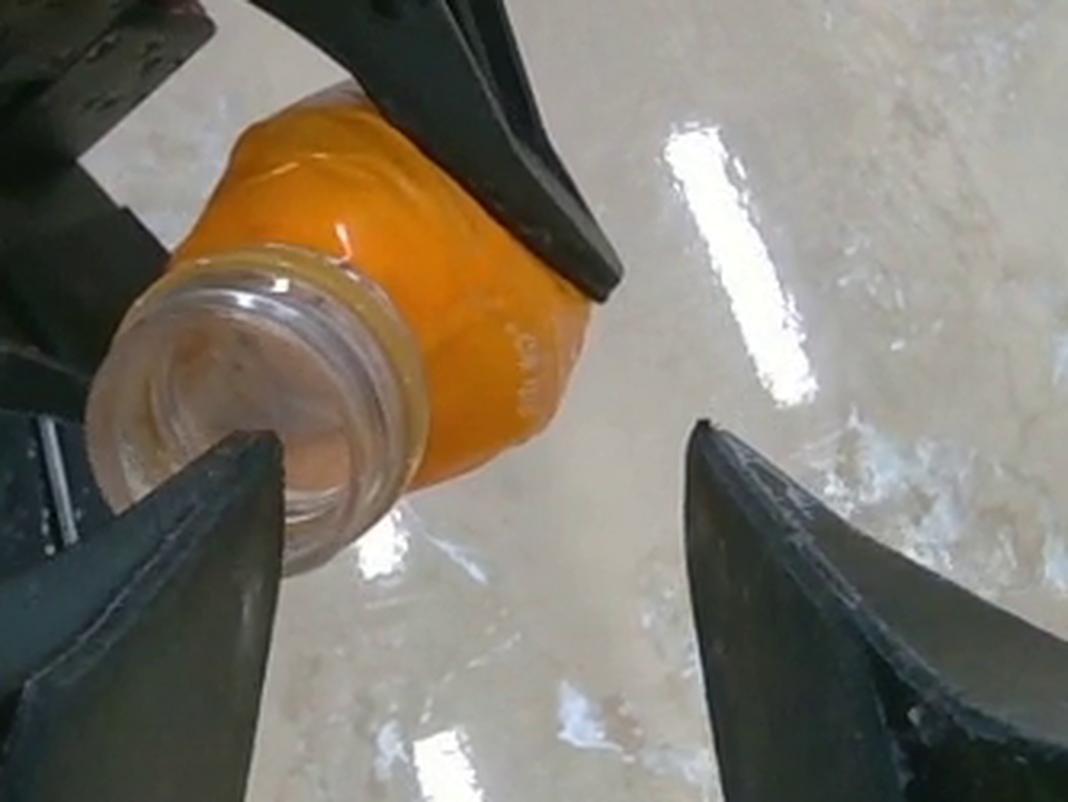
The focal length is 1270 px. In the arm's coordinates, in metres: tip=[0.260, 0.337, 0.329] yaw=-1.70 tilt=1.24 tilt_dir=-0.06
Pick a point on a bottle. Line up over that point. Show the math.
Bottle: at (347, 312)
Spot straight below the gripper: (660, 659)
Error right in the image ≈ -0.014 m
Error up in the image ≈ 0.015 m
Image right, in the arm's axes = (cos(yaw), sin(yaw)) = (cos(-1.70), sin(-1.70)) = (-0.129, -0.992)
Image up, in the arm's axes = (-sin(yaw), cos(yaw)) = (0.992, -0.129)
Move = error right * image right + error up * image up = -0.014 * (-0.129, -0.992) + 0.015 * (0.992, -0.129) = (0.017, 0.012) m
Target = tip + move = (0.260, 0.337) + (0.017, 0.012) = (0.277, 0.349) m
Distance to move = sqrt(0.017^2 + 0.012^2) = 0.021 m
Lined up before the move (within 0.02 m)? 0.021 >= 0.02, so no
